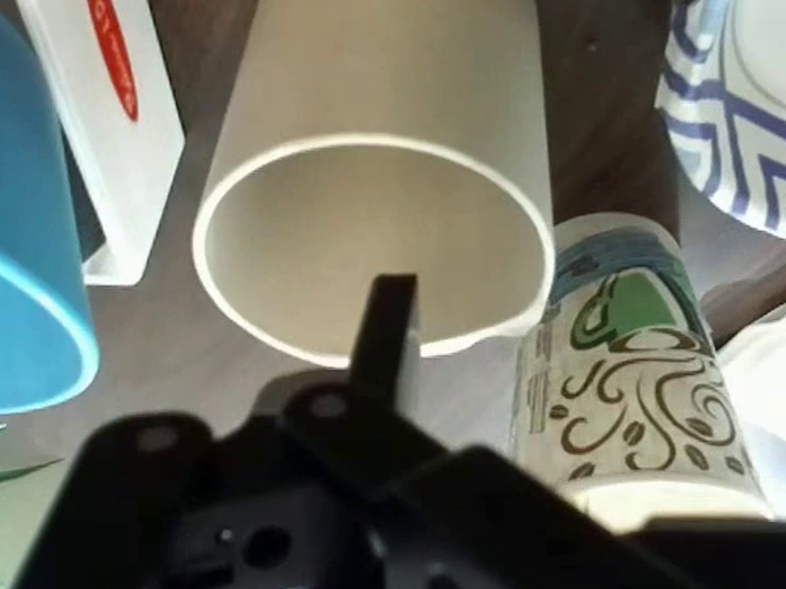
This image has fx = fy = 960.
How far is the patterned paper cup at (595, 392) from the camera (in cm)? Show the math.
Real size ≈ 6.7 cm
Opposite edges: (512, 422), (712, 352)
Size in pixels = sqrt((712 - 512)^2 + (422 - 352)^2) = 212 px
Distance from the camera = focal length * real size / size in pixels = 960 * 6.7 / 212 = 30.3 cm
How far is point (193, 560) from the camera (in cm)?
10.8
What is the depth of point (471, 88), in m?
0.21
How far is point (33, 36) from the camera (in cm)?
21.4
